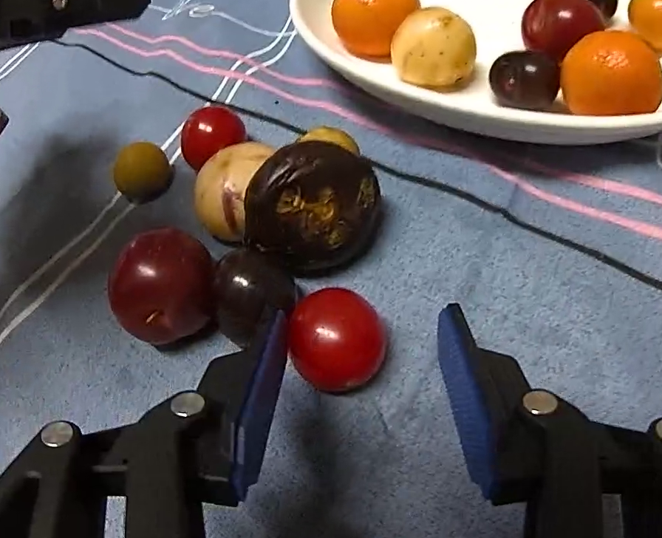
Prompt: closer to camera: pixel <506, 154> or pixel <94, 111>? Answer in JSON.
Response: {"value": "pixel <506, 154>"}

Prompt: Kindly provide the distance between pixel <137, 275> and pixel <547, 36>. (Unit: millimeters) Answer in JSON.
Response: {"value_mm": 191}

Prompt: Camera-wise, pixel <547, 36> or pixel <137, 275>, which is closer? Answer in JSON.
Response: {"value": "pixel <137, 275>"}

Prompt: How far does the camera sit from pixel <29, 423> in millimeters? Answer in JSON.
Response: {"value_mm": 144}

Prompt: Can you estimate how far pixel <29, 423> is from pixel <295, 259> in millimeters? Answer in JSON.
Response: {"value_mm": 127}

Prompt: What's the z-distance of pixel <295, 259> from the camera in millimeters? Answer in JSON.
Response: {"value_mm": 148}

